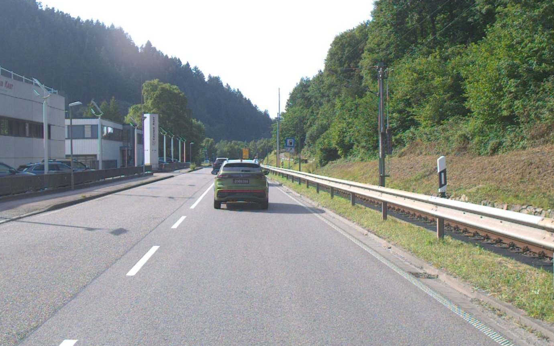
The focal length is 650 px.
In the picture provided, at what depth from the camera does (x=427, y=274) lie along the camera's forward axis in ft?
29.3

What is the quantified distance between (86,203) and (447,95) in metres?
33.4

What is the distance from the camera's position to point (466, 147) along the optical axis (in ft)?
138

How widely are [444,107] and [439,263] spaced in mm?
43282

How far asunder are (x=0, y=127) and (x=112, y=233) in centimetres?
3399

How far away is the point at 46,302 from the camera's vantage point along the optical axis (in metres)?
6.76

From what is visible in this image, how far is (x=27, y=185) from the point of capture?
2300cm

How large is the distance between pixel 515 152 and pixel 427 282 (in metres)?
24.7

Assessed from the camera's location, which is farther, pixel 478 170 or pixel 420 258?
pixel 478 170

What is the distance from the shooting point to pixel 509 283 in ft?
24.9

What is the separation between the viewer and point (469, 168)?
112 feet

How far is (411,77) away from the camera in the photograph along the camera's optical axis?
50.7m

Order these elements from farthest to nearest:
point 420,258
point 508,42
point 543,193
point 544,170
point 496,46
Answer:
point 496,46 > point 508,42 > point 544,170 > point 543,193 > point 420,258

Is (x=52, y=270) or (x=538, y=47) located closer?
(x=52, y=270)

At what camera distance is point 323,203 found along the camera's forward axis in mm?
21406

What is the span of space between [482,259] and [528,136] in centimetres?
2584

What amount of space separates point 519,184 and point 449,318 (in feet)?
70.1

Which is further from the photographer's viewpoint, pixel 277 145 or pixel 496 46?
pixel 277 145

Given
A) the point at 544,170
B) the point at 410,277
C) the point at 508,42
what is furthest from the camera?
the point at 508,42

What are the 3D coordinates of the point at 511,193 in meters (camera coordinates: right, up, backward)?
(8.82, -0.72, -24.84)

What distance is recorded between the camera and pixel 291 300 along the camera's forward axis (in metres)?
7.13

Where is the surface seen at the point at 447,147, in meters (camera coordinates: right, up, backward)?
(11.65, 1.68, -44.88)

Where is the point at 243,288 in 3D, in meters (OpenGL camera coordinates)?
(-0.41, -1.33, -7.85)
